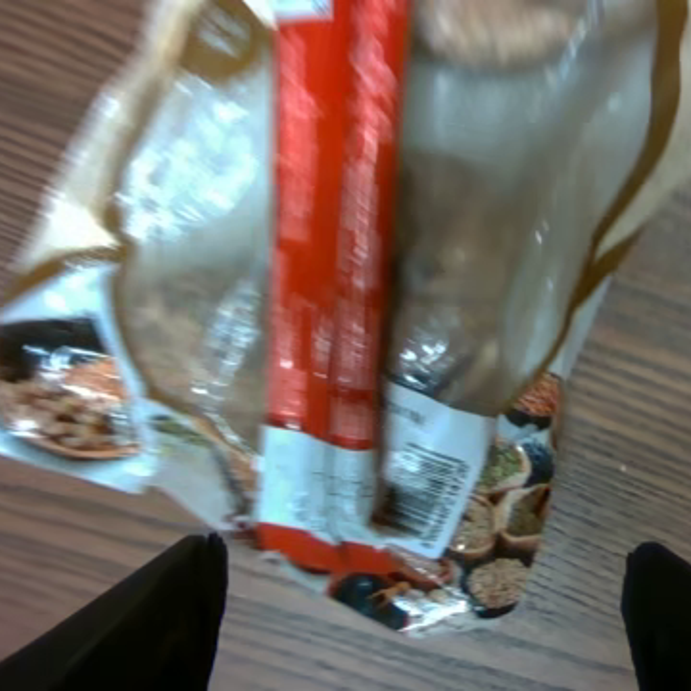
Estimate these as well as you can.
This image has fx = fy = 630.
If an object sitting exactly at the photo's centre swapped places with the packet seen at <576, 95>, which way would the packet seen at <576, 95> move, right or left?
Left.

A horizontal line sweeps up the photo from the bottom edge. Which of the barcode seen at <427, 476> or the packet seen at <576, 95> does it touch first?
The barcode.

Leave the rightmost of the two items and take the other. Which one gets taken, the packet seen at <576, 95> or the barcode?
The barcode.

